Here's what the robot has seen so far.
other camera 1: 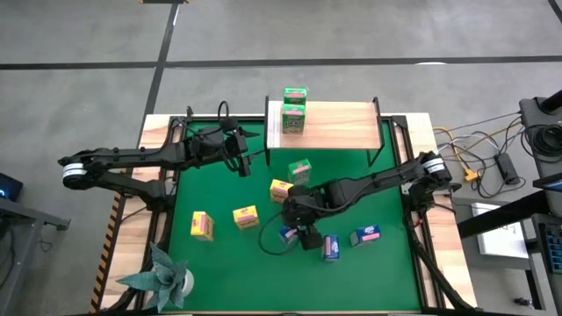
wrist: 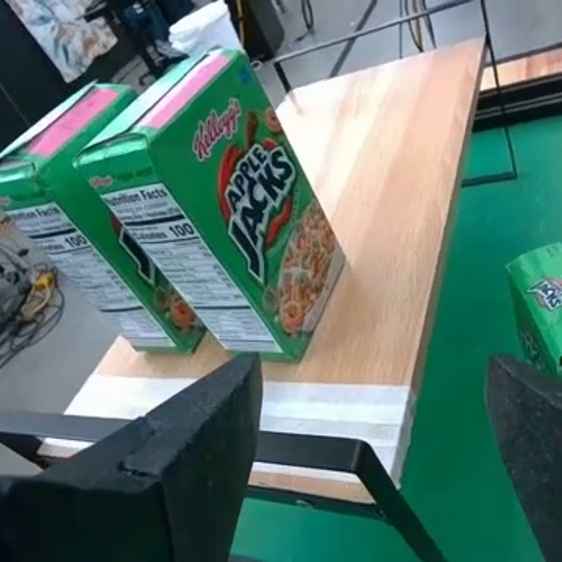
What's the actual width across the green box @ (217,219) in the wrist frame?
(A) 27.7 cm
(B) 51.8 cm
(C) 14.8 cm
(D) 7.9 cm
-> (D)
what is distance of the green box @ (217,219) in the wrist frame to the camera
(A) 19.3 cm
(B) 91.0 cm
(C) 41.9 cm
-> (A)
